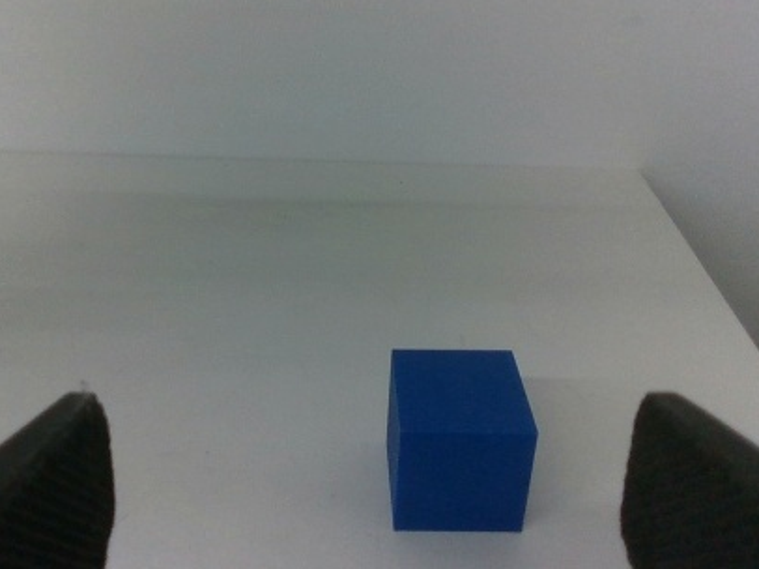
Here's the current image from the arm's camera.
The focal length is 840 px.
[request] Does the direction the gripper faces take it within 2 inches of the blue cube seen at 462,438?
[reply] no
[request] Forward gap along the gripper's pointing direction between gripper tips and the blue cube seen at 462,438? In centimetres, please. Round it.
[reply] 16
